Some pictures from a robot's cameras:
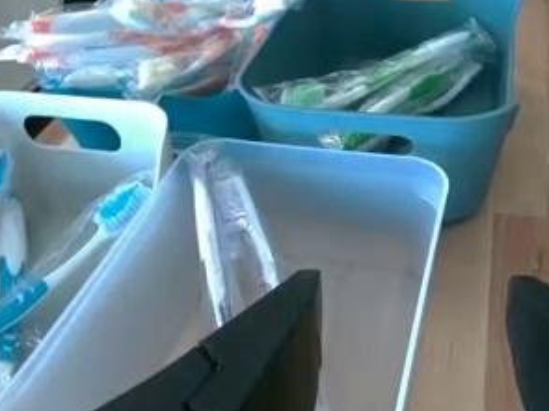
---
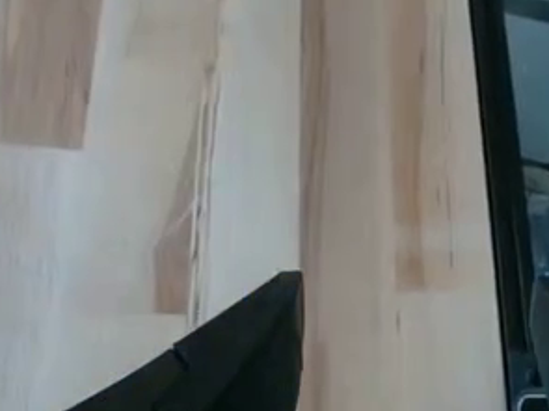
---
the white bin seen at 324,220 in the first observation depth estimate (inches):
12.1
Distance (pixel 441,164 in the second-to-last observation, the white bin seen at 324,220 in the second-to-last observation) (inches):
2.6
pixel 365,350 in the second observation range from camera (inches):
9.7
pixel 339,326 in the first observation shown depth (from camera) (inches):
11.1
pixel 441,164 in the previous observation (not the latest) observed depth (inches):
11.0
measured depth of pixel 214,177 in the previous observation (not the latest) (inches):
11.1
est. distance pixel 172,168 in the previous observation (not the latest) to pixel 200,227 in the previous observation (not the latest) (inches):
1.3
